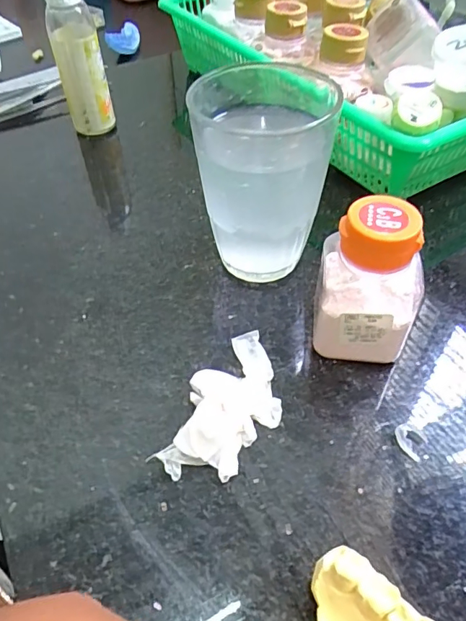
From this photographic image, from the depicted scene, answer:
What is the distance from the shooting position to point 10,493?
192 millimetres

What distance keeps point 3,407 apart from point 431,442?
188 millimetres

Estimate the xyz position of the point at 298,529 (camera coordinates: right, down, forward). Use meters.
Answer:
(0.025, 0.083, 0.180)

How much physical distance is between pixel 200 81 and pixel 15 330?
0.508 feet

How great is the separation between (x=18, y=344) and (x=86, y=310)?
3.7 centimetres

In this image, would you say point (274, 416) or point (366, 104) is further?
point (366, 104)

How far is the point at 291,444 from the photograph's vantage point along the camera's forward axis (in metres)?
0.202

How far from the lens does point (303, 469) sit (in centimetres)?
19.5

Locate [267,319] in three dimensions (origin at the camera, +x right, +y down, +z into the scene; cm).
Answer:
(1.8, 0.5, 24.6)

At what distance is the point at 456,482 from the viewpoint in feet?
0.624

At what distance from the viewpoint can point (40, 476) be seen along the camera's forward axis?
0.643 ft

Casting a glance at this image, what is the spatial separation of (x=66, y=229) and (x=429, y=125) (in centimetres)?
22.0

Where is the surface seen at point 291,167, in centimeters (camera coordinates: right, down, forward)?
(2.5, -6.1, 20.3)

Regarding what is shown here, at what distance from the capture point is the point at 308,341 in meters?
0.237

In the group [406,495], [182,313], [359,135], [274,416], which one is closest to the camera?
[406,495]

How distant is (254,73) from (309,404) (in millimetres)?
159

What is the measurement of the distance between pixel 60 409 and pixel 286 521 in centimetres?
11.0

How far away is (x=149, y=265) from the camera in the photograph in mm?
279

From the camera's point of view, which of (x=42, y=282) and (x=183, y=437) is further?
(x=42, y=282)

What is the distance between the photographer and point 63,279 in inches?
10.76

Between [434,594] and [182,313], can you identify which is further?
[182,313]

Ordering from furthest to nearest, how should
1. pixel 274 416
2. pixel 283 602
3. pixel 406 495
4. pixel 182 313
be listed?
pixel 182 313
pixel 274 416
pixel 406 495
pixel 283 602

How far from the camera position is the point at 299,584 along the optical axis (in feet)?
0.551
